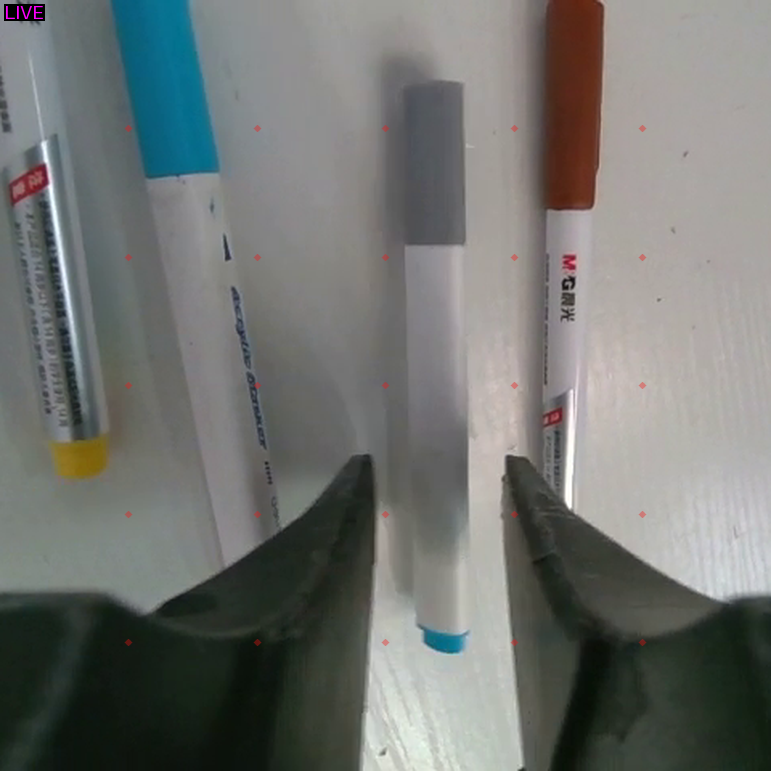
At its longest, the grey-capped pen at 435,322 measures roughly 12.7 cm.
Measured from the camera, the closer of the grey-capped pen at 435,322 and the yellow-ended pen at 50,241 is the yellow-ended pen.
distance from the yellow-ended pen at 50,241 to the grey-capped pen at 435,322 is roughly 7.4 cm
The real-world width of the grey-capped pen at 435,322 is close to 1.3 cm.
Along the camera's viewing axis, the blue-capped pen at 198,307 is 12.7 cm out.
